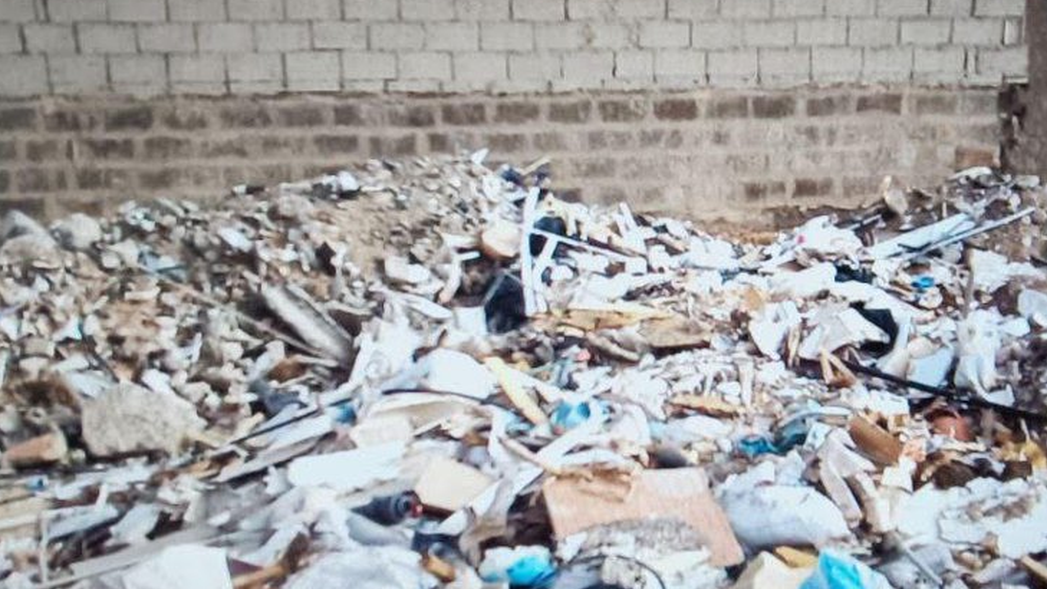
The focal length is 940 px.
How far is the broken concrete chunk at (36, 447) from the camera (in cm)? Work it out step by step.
Endpoints: (5, 461), (67, 441)
Actual size ≈ 29.0 cm
Size in pixels = √((67 - 5)² + (461 - 441)²) = 65 px
Distance = focal length · actual size / size in pixels = 940 · 29.0 / 65 = 419.4 cm
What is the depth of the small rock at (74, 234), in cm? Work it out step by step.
Endpoints: (51, 230), (102, 231)
Actual size ≈ 30.4 cm
Size in pixels = √((102 - 51)² + (231 - 230)²) = 51 px
Distance = focal length · actual size / size in pixels = 940 · 30.4 / 51 = 560.3 cm
